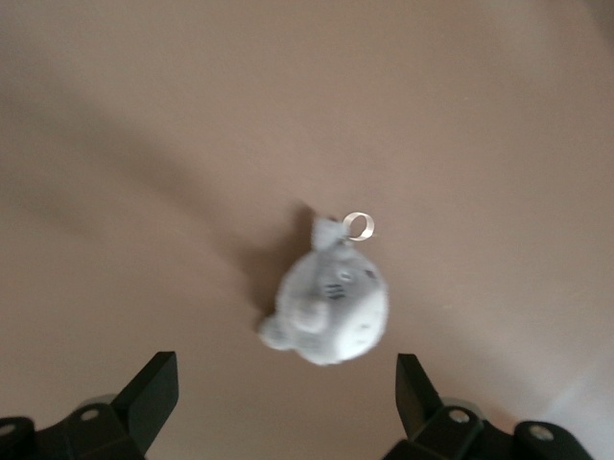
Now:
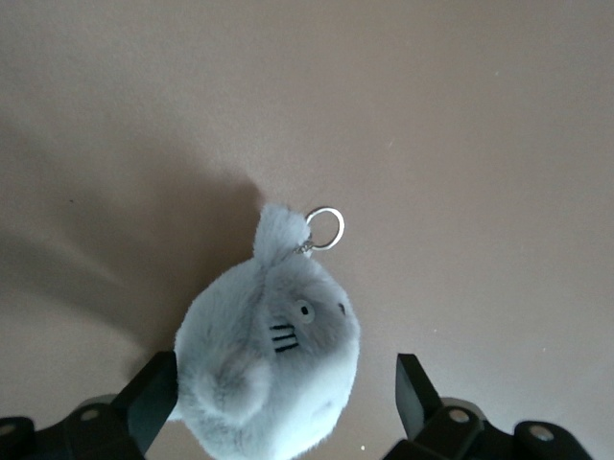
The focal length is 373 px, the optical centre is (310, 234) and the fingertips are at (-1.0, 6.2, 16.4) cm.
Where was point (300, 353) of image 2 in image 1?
[342, 298]
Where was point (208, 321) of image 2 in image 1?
[292, 287]
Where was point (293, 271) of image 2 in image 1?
[335, 255]
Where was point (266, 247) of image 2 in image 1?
[319, 243]
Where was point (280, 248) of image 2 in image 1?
[328, 243]
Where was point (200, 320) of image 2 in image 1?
[288, 287]
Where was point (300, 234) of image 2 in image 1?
[341, 232]
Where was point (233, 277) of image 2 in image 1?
[303, 262]
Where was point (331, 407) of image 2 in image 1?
[367, 328]
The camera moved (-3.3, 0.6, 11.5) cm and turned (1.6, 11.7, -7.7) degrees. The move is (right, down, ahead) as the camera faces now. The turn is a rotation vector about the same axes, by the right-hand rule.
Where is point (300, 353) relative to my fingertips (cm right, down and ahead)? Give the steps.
Same point in image 1: (342, 298)
Lens distortion: small
Corrected for the turn = (342, 298) rotated by (-1.6, -11.7, 7.7) degrees = (256, 308)
Parallax in y = 308 - 353 = -45 px
Pixels from centre = 308 - 234 = 74 px
Depth = (focal length × move down - pixels from centre × move ahead) / parallax = (373 × 0.6 - 74 × 11.5) / (-45) = (223.8 - 851) / (-45) = -627.2 / (-45) = 13.9 cm
Right of the camera = (x - centre x) × depth / focal length = (300 - 310) × 13.9 / 373 = -0.4 cm
Down from the camera = (y - centre y) × depth / focal length = (353 - 234) × 13.9 / 373 = 4.4 cm
Offset = (right, down, depth) - fingertips = (-0.4, 4.4, 13.9) - (-1.0, 6.2, 16.4) = (0.6, -1.8, -2.5) cm
Between the fingers? no
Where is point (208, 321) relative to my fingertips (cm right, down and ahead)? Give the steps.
Same point in image 1: (292, 287)
Lens distortion: small
Corrected for the turn = (292, 287) rotated by (-1.6, -11.7, 7.7) degrees = (206, 291)
Parallax in y = 291 - 321 = -30 px
Pixels from centre = 291 - 234 = 57 px
Depth = (focal length × move down - pixels from centre × move ahead) / parallax = (373 × 0.6 - 57 × 11.5) / (-30) = (223.8 - 655.5) / (-30) = -431.7 / (-30) = 14.4 cm
Right of the camera = (x - centre x) × depth / focal length = (208 - 310) × 14.4 / 373 = -3.9 cm
Down from the camera = (y - centre y) × depth / focal length = (321 - 234) × 14.4 / 373 = 3.4 cm
Offset = (right, down, depth) - fingertips = (-3.9, 3.4, 14.4) - (-1.0, 6.2, 16.4) = (-2.9, -2.8, -2.0) cm
Between the fingers? no
